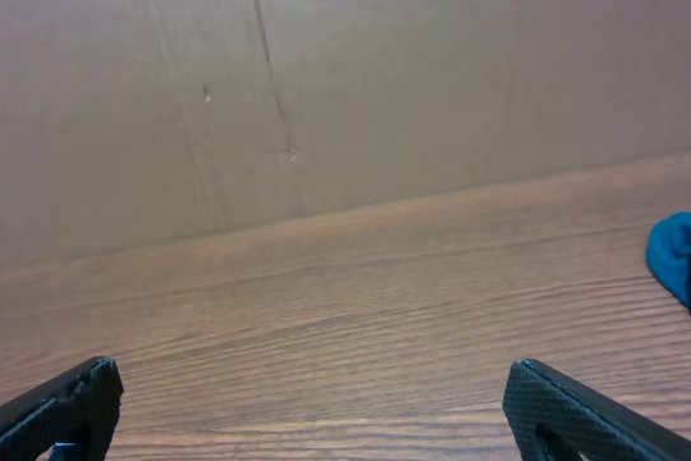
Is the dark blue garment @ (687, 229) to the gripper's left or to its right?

Right

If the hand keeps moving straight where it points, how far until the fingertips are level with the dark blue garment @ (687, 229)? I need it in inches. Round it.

10 inches

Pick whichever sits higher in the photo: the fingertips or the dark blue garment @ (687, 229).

The dark blue garment @ (687, 229)

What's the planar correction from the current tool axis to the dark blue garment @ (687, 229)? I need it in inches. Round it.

13 inches to the right, 3 inches down

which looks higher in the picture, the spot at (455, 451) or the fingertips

The fingertips

